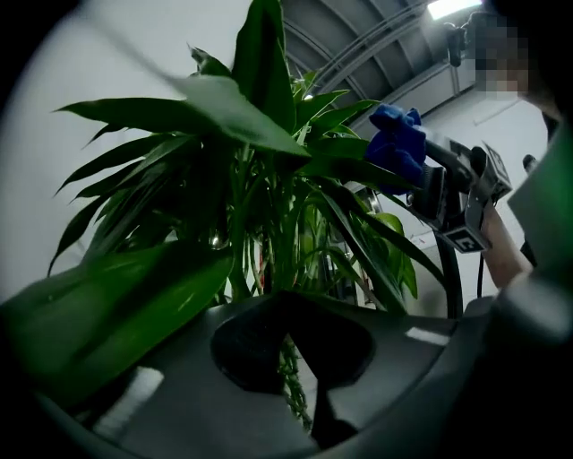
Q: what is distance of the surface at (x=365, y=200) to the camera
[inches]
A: 100.5 inches
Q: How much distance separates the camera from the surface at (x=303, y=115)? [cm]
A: 20.2 centimeters
